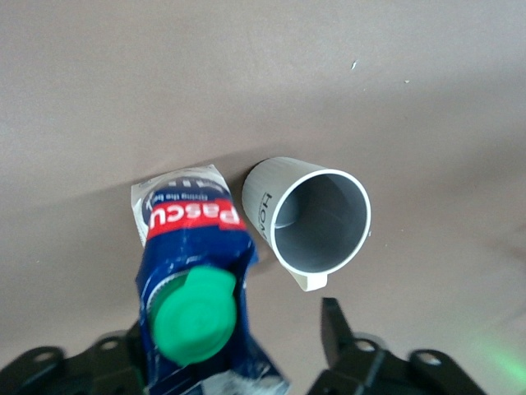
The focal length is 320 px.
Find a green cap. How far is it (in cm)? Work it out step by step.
Position in the image: (192, 313)
Edge pixels: (191, 269), (194, 362)
Apparent span = √((194 - 191)² + (362 - 269)²) = 93 px
Actual span ≈ 3.4 cm
Depth = focal length · actual span / apparent span = 320 · 3.4 / 93 = 11.7 cm
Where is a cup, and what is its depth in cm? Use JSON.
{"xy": [309, 209], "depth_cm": 32.0}
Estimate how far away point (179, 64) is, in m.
0.262
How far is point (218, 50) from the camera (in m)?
0.269
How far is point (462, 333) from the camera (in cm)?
47.2
